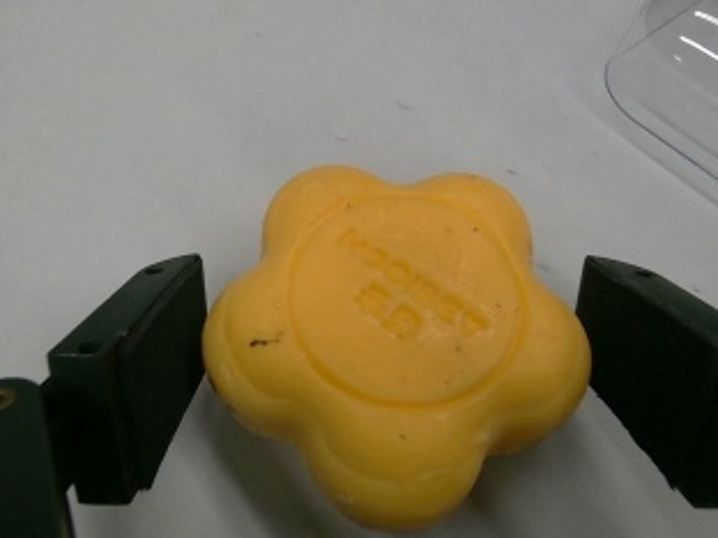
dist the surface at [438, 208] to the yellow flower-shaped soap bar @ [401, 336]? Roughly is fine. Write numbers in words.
twenty-five millimetres
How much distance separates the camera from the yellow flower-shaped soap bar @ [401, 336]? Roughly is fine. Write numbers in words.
seventy-six millimetres
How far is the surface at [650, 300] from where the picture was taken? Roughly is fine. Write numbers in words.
seventy-six millimetres
